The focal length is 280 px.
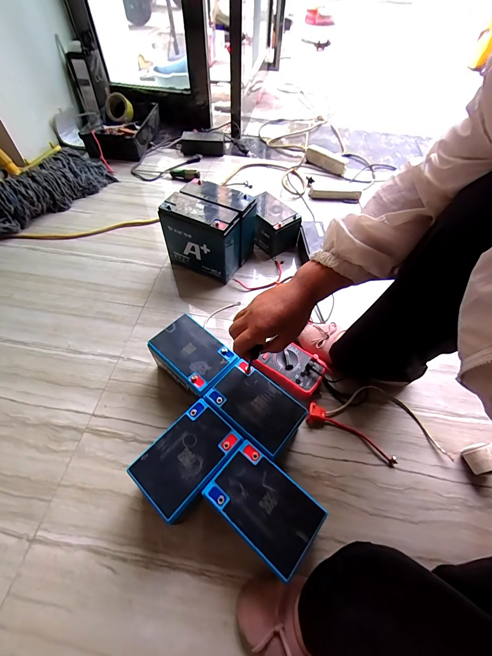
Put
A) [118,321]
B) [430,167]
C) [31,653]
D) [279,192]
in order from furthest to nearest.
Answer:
1. [279,192]
2. [118,321]
3. [31,653]
4. [430,167]

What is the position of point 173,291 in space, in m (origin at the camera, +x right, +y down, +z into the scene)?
(-0.185, -0.094, 0.725)

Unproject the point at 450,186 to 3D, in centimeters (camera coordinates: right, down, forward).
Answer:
(19.9, -13.8, 27.6)

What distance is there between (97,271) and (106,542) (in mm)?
608

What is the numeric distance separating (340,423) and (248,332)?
300mm

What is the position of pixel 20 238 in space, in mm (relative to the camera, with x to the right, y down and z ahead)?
(-658, -262, 826)

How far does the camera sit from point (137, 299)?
27.83 inches

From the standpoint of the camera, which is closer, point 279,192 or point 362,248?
point 362,248

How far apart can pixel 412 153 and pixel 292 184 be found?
587mm

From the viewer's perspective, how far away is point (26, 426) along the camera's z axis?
536mm

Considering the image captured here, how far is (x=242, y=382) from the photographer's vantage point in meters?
0.491

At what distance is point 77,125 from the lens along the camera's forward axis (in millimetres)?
1100

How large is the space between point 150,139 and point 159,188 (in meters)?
0.300

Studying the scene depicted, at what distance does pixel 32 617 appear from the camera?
0.393 metres

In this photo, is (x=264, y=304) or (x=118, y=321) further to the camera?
(x=118, y=321)

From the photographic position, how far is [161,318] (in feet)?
2.220

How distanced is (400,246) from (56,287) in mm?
775

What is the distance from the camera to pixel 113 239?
2.714 feet

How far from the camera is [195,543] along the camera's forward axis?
0.447 meters

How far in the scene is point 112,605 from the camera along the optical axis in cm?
40.3

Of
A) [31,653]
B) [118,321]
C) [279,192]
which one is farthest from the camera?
[279,192]

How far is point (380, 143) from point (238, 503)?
54.79 inches

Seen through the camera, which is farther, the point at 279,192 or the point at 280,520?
the point at 279,192
